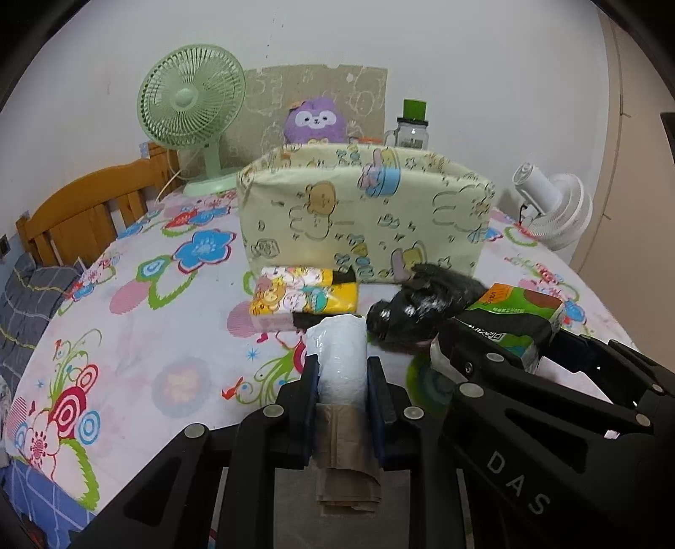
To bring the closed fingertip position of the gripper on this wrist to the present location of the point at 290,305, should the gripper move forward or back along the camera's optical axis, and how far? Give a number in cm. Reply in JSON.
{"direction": "forward", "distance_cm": 3.3}

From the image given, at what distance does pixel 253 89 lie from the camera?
457 millimetres

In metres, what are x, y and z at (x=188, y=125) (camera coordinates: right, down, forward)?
(-0.264, -0.294, 0.322)

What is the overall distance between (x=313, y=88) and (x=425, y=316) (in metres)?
0.622

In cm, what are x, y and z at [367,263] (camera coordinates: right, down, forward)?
(2.1, -2.4, 19.9)

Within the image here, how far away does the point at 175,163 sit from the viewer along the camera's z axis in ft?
1.676

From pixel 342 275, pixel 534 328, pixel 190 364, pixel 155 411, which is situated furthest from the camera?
pixel 342 275

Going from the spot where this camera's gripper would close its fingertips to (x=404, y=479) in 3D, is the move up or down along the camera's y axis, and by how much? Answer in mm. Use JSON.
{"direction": "down", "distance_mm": 56}

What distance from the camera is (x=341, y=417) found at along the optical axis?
0.084 meters

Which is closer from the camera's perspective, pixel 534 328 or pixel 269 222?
pixel 534 328

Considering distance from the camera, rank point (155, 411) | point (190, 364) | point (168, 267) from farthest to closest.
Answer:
point (168, 267) → point (190, 364) → point (155, 411)

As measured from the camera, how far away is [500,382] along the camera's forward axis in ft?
0.221

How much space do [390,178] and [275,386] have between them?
149 mm

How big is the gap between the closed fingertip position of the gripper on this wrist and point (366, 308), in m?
0.073

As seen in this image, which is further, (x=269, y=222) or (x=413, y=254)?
(x=413, y=254)

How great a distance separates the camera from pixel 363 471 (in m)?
0.071

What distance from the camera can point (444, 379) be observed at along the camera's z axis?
0.482 feet

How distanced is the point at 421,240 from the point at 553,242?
2.188 ft

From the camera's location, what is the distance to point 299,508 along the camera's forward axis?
0.294ft

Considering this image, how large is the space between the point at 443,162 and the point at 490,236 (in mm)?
131

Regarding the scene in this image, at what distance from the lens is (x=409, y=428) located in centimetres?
6.8

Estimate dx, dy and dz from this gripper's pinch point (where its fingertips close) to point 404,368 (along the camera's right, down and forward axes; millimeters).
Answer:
(40, 11, 24)

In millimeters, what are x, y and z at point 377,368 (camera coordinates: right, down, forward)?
(15, 30, 103)

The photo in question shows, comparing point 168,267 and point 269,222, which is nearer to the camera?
point 269,222

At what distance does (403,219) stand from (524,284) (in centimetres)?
16.3

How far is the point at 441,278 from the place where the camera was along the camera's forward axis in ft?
0.506

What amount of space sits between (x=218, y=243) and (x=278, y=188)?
158mm
